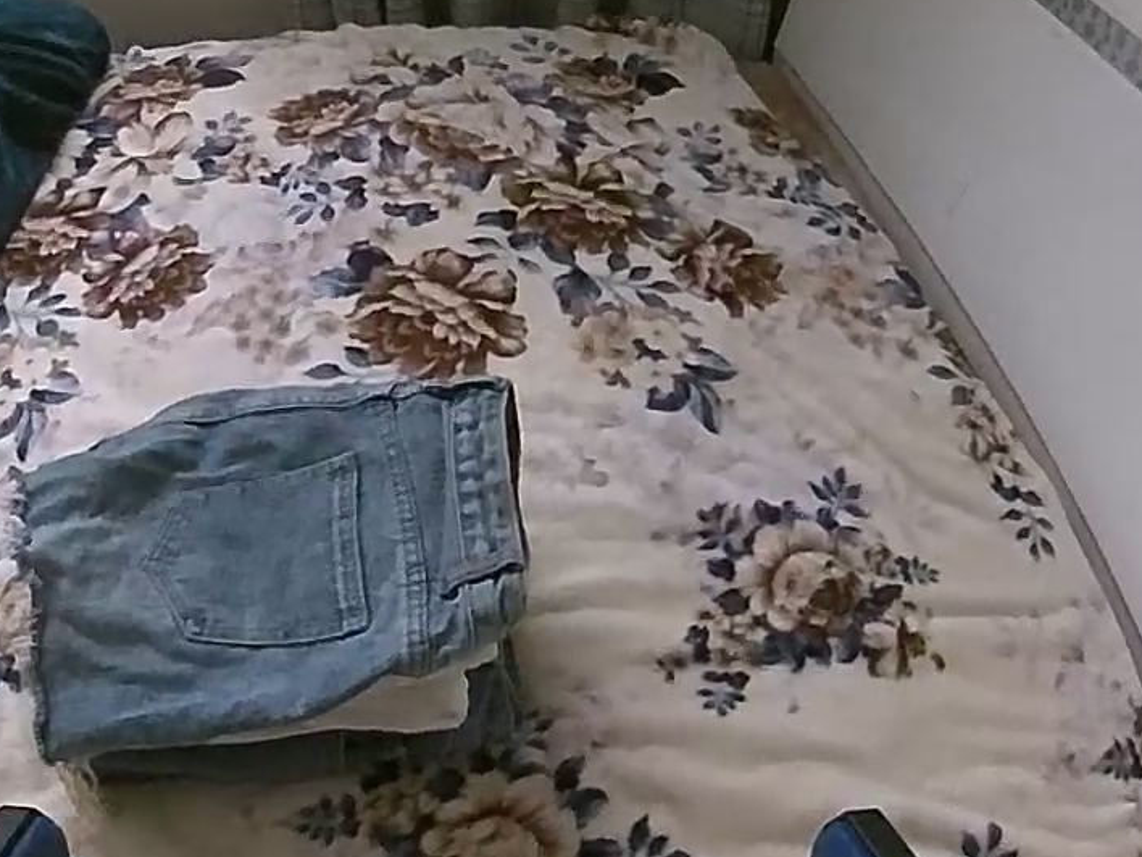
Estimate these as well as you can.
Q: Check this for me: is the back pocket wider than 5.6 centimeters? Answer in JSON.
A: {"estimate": true}
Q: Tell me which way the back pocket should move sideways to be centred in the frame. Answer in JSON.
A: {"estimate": "right"}
